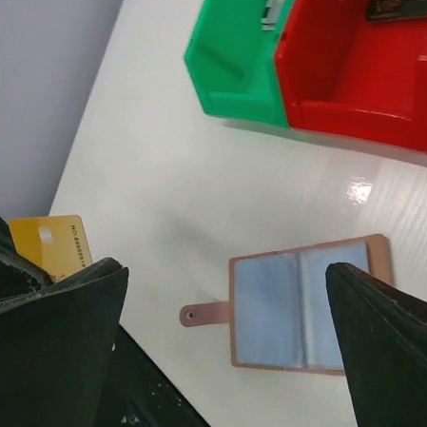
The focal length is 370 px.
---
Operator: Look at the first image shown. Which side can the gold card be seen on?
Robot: left
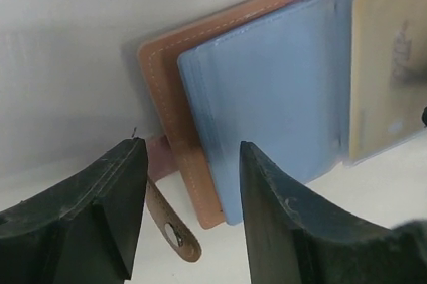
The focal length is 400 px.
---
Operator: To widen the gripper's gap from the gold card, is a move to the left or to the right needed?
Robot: left
